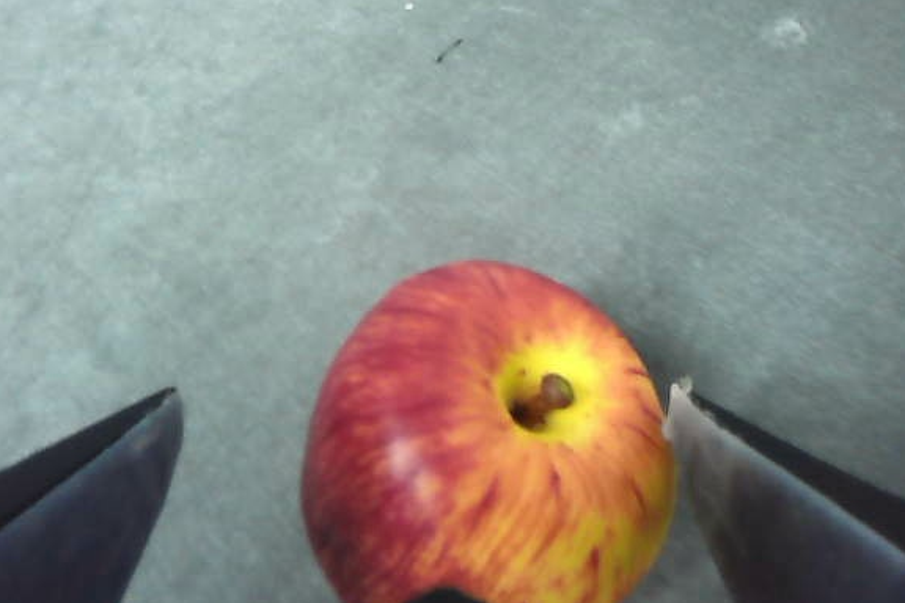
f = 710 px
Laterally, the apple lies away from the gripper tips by 0.3 inches to the right.
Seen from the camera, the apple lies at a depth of 4.3 inches.
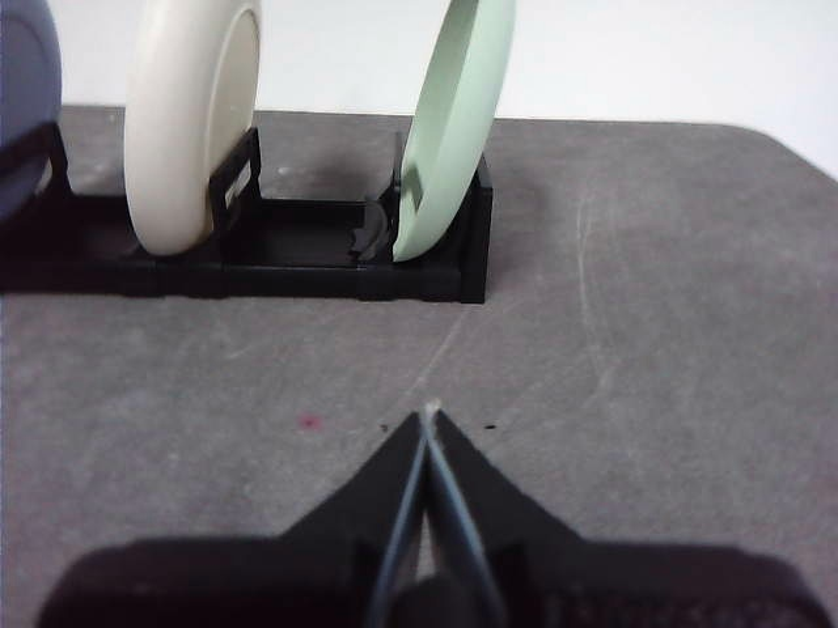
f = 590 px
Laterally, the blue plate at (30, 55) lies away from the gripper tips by 10.2 inches to the left.
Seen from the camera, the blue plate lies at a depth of 15.1 inches.
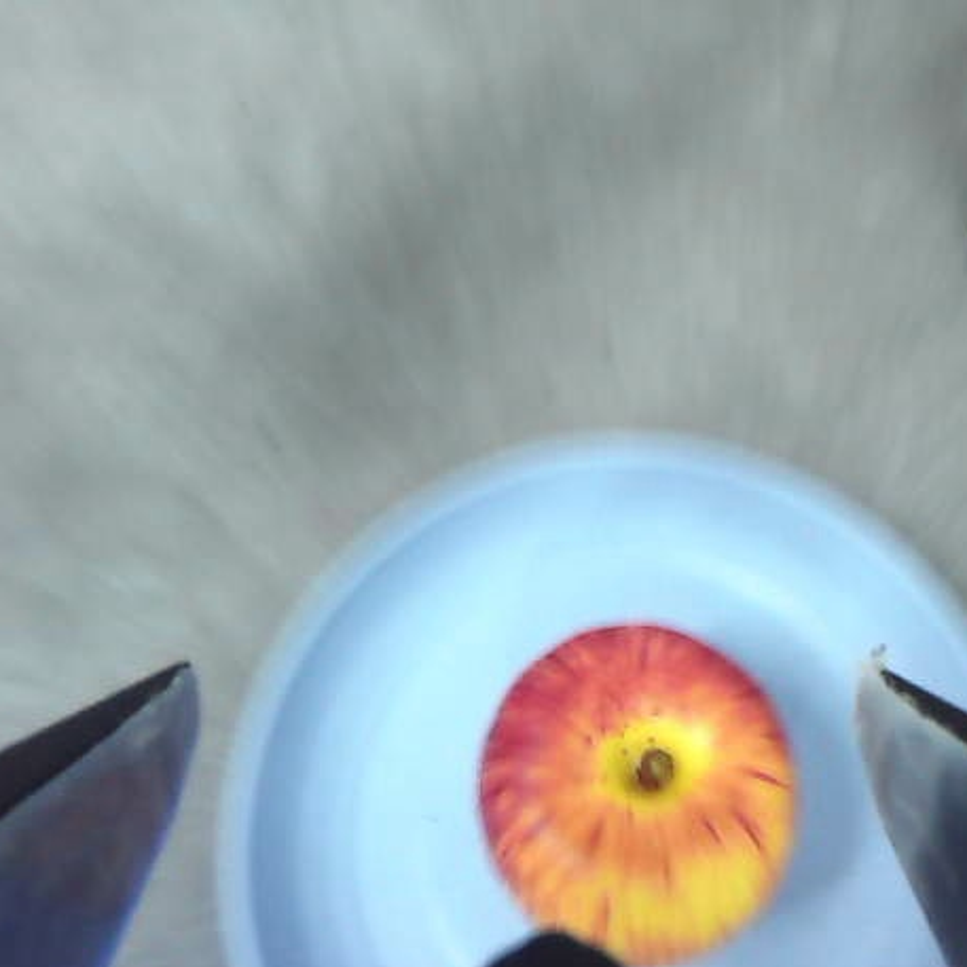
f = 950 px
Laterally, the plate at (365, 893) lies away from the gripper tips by 1.8 inches to the left.
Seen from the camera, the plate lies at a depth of 10.2 inches.
